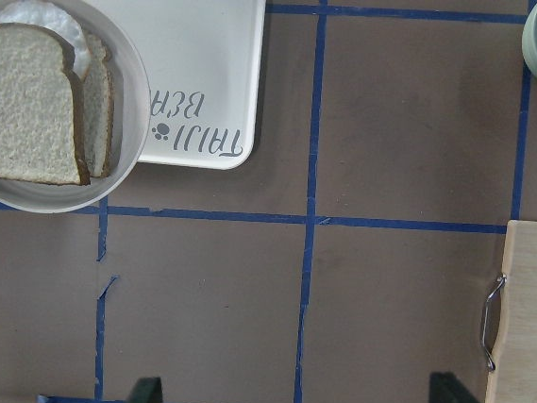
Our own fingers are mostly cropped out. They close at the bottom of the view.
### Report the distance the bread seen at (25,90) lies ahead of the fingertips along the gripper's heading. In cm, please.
22.7 cm.

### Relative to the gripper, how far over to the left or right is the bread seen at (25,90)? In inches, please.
8.4 in left.

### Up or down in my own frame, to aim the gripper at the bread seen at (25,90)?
Up.

